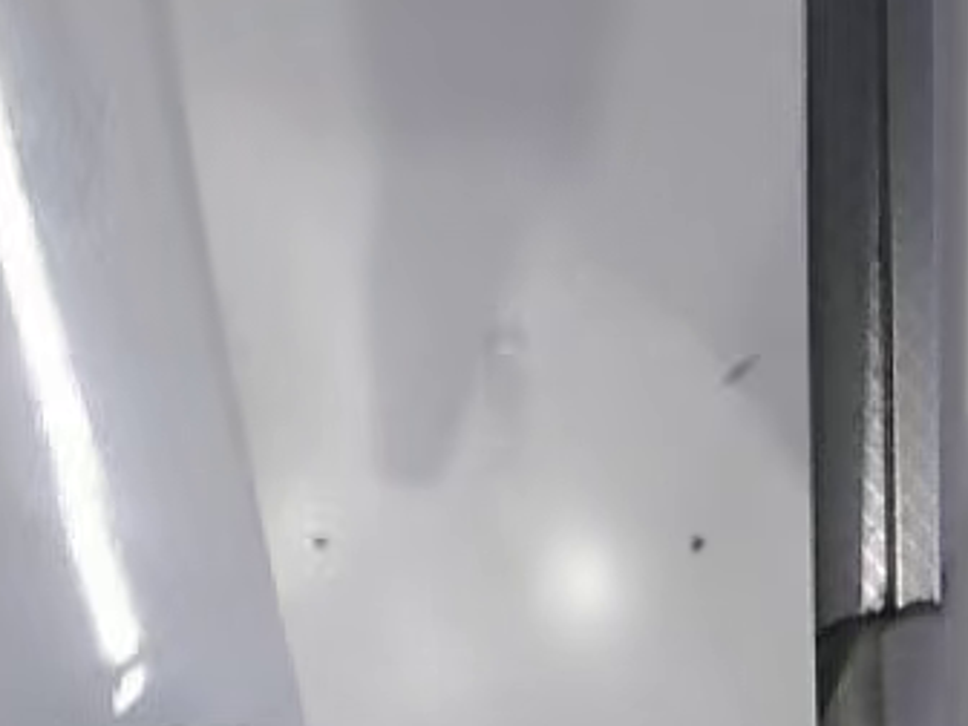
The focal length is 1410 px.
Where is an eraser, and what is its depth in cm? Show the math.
Location: (528, 471)
Endpoints: (242, 405), (807, 395)
Size in the image = √((807 - 242)² + (405 - 395)²) = 565 px
True size ≈ 6.1 cm
Depth = focal length × true size / size in the image = 1410 × 6.1 / 565 = 15.2 cm
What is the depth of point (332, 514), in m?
0.157
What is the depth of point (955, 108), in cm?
17.0
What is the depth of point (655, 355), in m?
0.144
